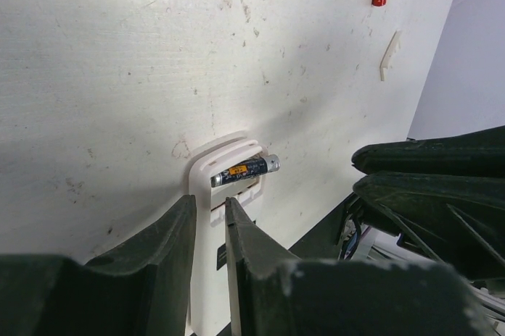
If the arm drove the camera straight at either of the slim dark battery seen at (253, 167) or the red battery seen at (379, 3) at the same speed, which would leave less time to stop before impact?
the slim dark battery

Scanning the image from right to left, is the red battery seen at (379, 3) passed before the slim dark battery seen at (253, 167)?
yes

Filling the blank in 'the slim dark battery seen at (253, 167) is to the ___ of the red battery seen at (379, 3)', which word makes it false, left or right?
right

